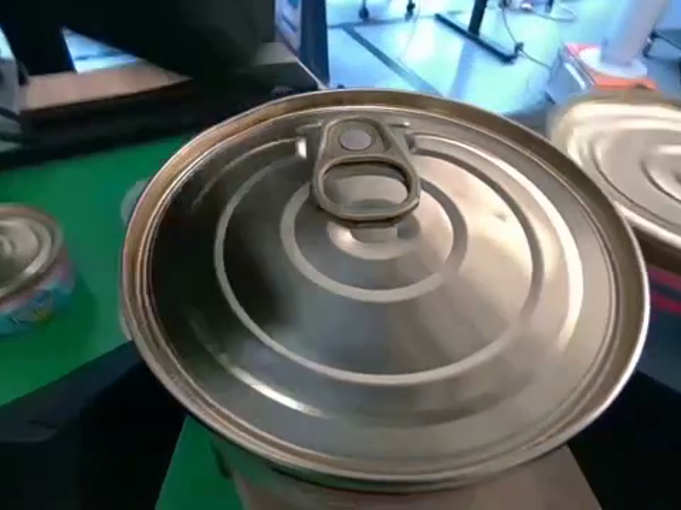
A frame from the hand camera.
Operator: Camera distance of the point at x=545, y=268? Answer in a sentence.
Robot: The camera sees the point at x=545, y=268 at a depth of 8.3 cm.
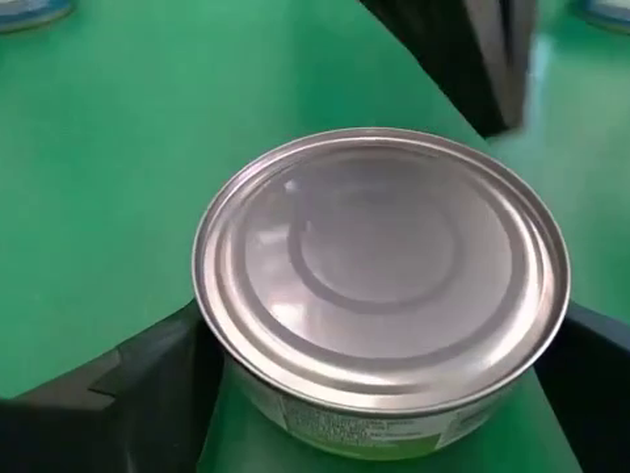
Operator: Camera distance of the point at x=50, y=82? Answer in a sentence.
Robot: The camera sees the point at x=50, y=82 at a depth of 22.2 cm.
